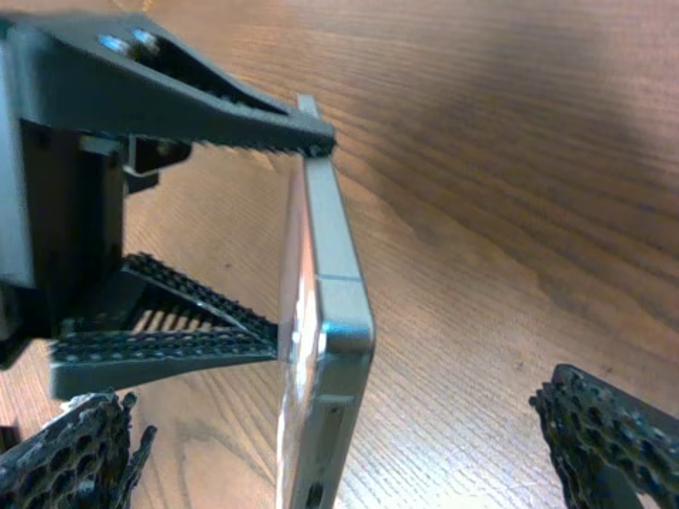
Query: Shift the hand to face the phone: how much over and up or down? Roughly is fine.
Result: 2 mm to the right and 34 mm up to line up with the phone.
